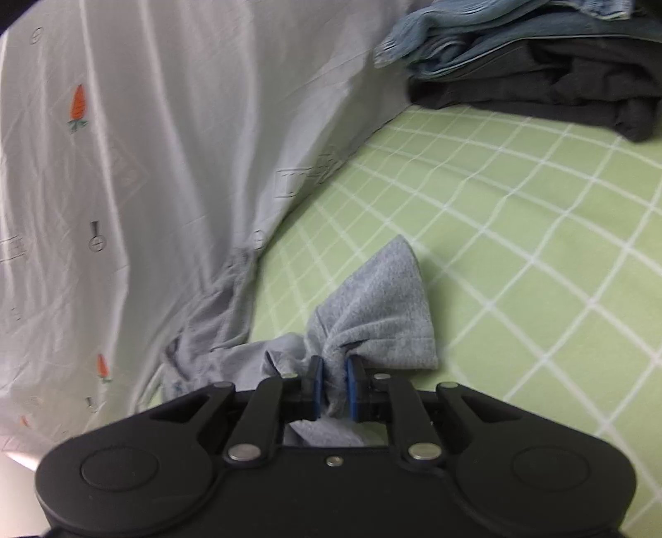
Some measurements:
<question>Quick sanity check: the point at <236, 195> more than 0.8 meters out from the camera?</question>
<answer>no</answer>
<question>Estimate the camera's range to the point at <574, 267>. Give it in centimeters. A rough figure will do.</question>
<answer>12 centimeters</answer>
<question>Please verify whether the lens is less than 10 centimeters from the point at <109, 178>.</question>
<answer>no</answer>
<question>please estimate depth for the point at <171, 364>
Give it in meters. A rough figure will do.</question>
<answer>0.41 meters</answer>
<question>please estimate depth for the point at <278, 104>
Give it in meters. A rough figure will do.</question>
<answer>0.34 meters</answer>
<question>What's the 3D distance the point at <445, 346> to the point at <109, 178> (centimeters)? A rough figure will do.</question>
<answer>48 centimeters</answer>
